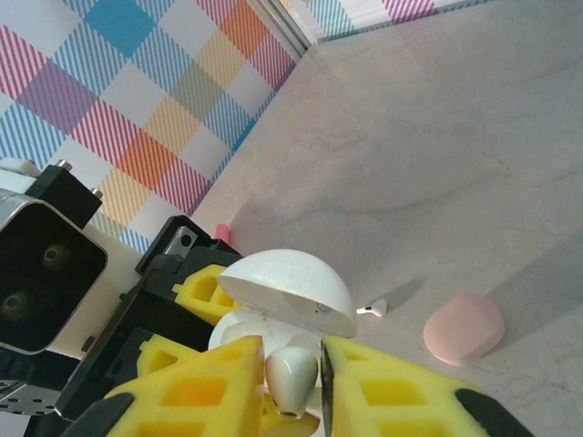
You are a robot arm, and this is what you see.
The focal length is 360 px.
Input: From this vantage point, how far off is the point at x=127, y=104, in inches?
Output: 26.0 in
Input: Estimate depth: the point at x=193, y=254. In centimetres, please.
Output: 15.2 cm
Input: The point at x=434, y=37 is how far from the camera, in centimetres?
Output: 51.7 cm
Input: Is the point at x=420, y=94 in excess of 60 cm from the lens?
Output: no
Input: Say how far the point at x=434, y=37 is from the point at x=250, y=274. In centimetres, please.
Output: 54.7 cm
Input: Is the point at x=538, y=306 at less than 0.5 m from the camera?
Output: yes
